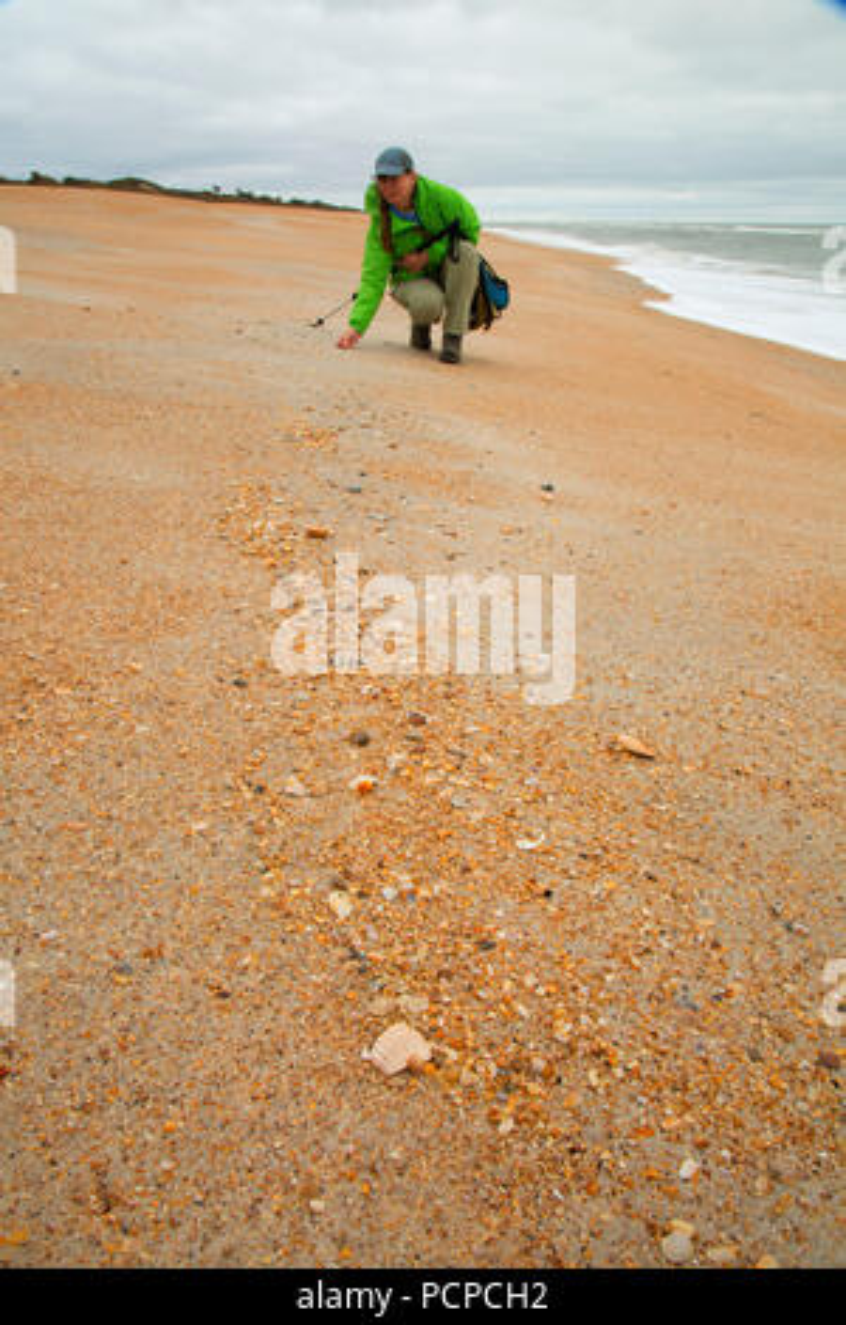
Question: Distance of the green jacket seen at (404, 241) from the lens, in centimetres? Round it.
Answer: 422 cm

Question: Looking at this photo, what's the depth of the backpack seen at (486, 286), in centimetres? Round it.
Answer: 437 cm

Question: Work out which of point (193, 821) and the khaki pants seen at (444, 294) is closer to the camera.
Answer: point (193, 821)

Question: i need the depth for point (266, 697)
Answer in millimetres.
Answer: 2072 mm

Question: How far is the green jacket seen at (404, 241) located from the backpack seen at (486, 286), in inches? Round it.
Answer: 16 in

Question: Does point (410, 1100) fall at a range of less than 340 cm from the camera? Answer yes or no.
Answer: yes

